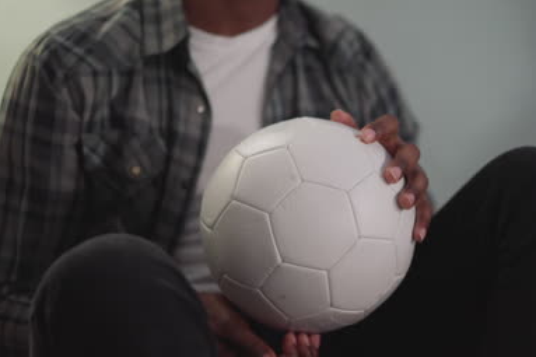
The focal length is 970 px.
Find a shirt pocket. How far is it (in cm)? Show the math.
Pixel: (123, 174)
Edge pixels: (119, 130), (129, 224)
Size in the image = √((129 - 119)² + (224 - 130)²) = 95 px
True size ≈ 12.0 cm
Distance from the camera = focal length · true size / size in the image = 970 · 12.0 / 95 = 122.5 cm
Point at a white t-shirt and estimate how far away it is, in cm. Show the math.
Pixel: (230, 119)
Edge pixels: (191, 282), (244, 32)
Size in the image = √((244 - 191)² + (282 - 32)²) = 256 px
True size ≈ 34.3 cm
Distance from the camera = focal length · true size / size in the image = 970 · 34.3 / 256 = 130.0 cm
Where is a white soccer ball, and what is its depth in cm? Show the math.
Pixel: (307, 227)
Edge pixels: (254, 135), (360, 319)
Size in the image = √((360 - 254)² + (319 - 135)²) = 212 px
True size ≈ 20.3 cm
Distance from the camera = focal length · true size / size in the image = 970 · 20.3 / 212 = 92.9 cm
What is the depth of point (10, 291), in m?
1.193
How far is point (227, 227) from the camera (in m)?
0.932
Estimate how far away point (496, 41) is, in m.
1.716
